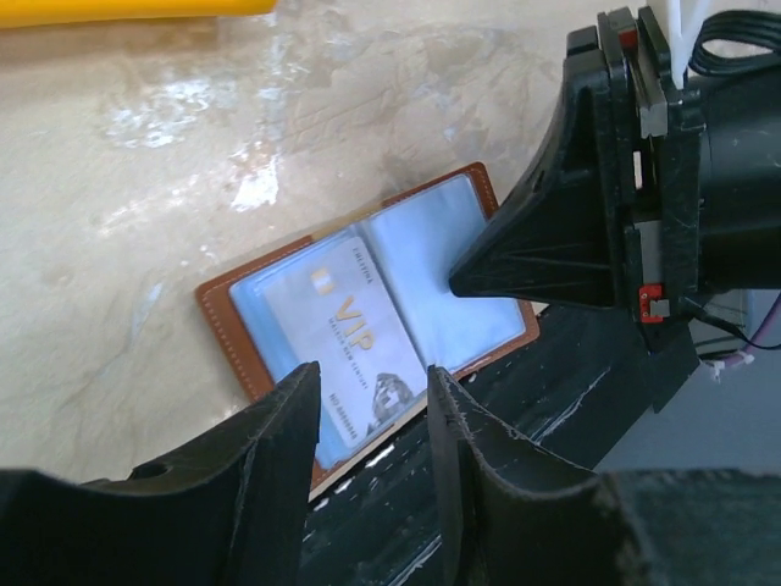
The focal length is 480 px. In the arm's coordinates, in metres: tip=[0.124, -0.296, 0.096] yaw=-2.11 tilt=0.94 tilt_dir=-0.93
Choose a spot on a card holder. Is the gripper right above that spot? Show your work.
Card holder: at (413, 235)
Where the gripper would land: (301, 351)
Offset right in the picture ≈ 0.052 m
Offset up in the picture ≈ 0.055 m
Picture right, in the arm's axes = (cos(yaw), sin(yaw)) = (cos(-2.11), sin(-2.11)) = (-0.513, -0.858)
Picture up, in the arm's axes = (-sin(yaw), cos(yaw)) = (0.858, -0.513)
Move = offset right × picture right + offset up × picture up = 0.052 × (-0.513, -0.858) + 0.055 × (0.858, -0.513) = (0.021, -0.073) m
New position = tip + move = (0.124, -0.296) + (0.021, -0.073) = (0.145, -0.369) m
Distance to move = √(0.021² + (-0.073)²) = 0.076 m
Lined up (within 0.02 m)? 0.076 ≥ 0.02, so no
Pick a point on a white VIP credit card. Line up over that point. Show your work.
White VIP credit card: at (332, 305)
Where the gripper would land: (301, 351)
Offset right in the picture ≈ 0.014 m
Offset up in the picture ≈ 0.021 m
Picture right, in the arm's axes = (cos(yaw), sin(yaw)) = (cos(-2.11), sin(-2.11)) = (-0.513, -0.858)
Picture up, in the arm's axes = (-sin(yaw), cos(yaw)) = (0.858, -0.513)
Move = offset right × picture right + offset up × picture up = 0.014 × (-0.513, -0.858) + 0.021 × (0.858, -0.513) = (0.011, -0.023) m
New position = tip + move = (0.124, -0.296) + (0.011, -0.023) = (0.135, -0.319) m
Distance to move = √(0.011² + (-0.023)²) = 0.025 m
Lined up to begin with (within 0.02 m)? 0.025 ≥ 0.02, so no
